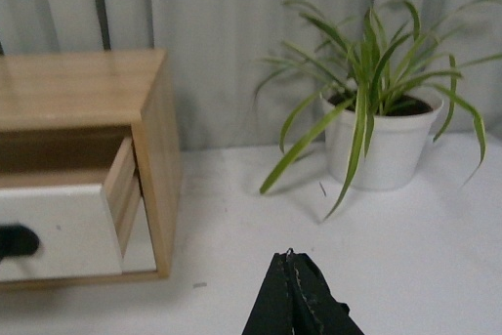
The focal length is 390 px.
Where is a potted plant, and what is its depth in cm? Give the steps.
Location: (382, 90)
Edge pixels: (389, 2), (391, 187)
Size in pixels = √((391 - 389)² + (187 - 2)²) = 185 px
Real size ≈ 29.2 cm
Distance from the camera = focal length × real size / size in pixels = 390 × 29.2 / 185 = 61.6 cm
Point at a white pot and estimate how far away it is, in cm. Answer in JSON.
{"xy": [399, 137], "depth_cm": 55.1}
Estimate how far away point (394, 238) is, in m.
0.515
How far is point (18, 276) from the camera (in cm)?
28.8
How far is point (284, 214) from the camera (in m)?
0.563
